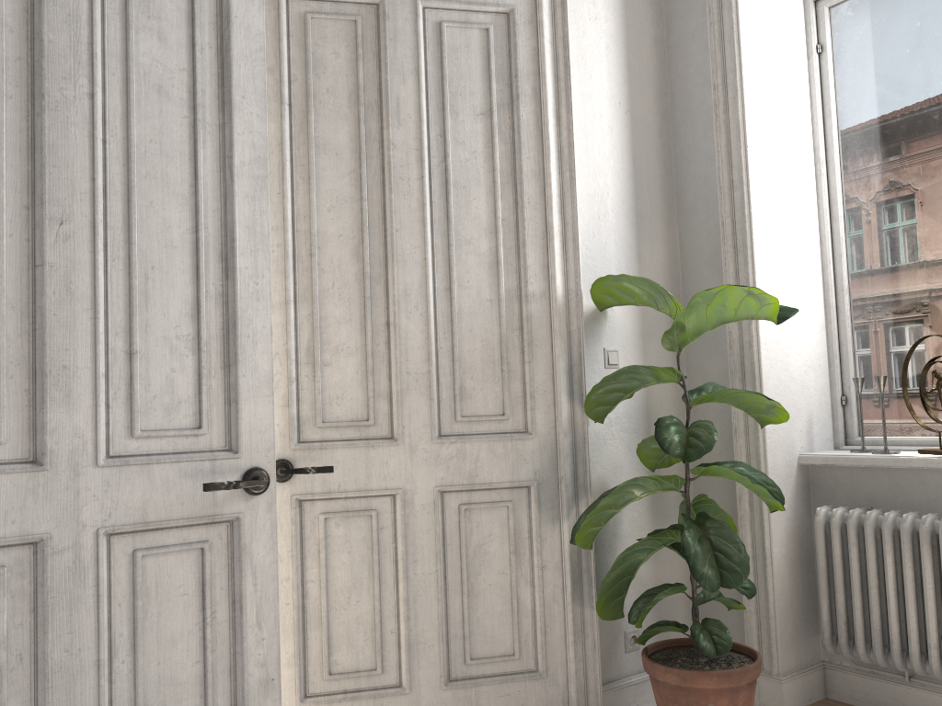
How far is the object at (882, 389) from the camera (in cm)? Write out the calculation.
Endpoints: (887, 376), (884, 454)
Real span ≈ 29.1 cm
Apparent span = √((887 - 884)² + (454 - 376)²) = 78 px
Focal length ≈ 820 px
Depth = focal length · real span / apparent span = 820 · 29.1 / 78 = 305.9 cm
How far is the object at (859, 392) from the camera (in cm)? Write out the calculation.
Endpoints: (858, 376), (866, 452)
Real span ≈ 29.5 cm
Apparent span = √((866 - 858)² + (452 - 376)²) = 76 px
Depth = focal length · real span / apparent span = 820 · 29.5 / 76 = 318.3 cm
